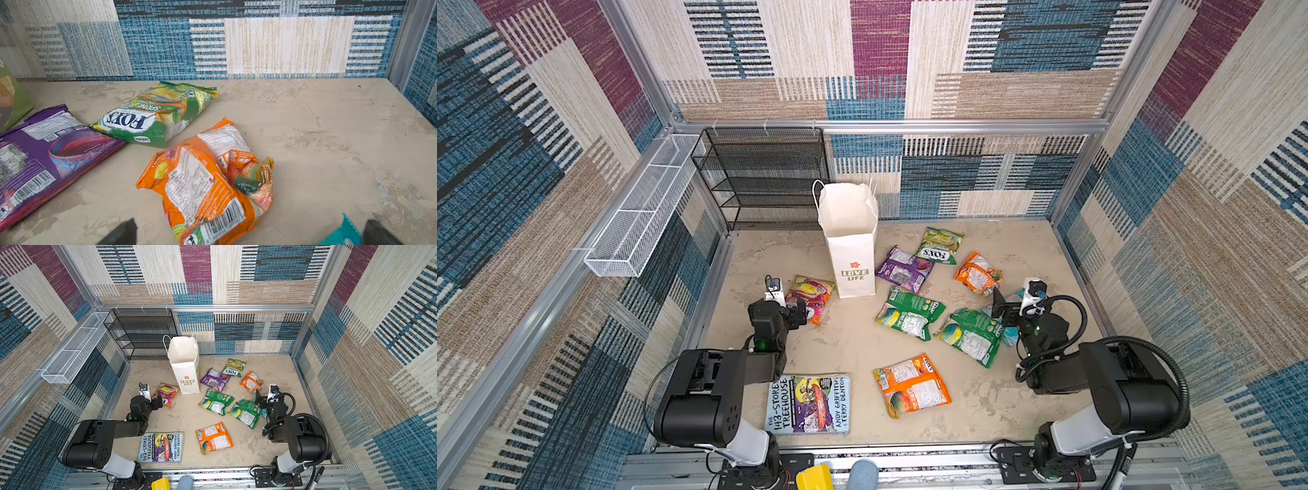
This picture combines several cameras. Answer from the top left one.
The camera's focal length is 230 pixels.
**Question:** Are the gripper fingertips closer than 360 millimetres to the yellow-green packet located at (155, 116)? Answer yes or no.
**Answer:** Yes

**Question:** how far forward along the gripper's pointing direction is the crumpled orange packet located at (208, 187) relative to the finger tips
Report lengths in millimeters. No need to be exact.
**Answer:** The crumpled orange packet located at (208, 187) lies ahead of the gripper tips, along the gripper axis, by 83 millimetres.

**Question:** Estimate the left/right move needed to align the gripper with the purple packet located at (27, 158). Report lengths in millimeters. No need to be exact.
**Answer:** The TCP must translate sideways to align with the purple packet located at (27, 158), by 251 millimetres left.

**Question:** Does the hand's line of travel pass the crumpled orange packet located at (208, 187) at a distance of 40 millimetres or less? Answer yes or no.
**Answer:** No

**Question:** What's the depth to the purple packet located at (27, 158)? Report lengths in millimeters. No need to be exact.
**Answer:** Along the camera's viewing axis, the purple packet located at (27, 158) is 263 millimetres out.

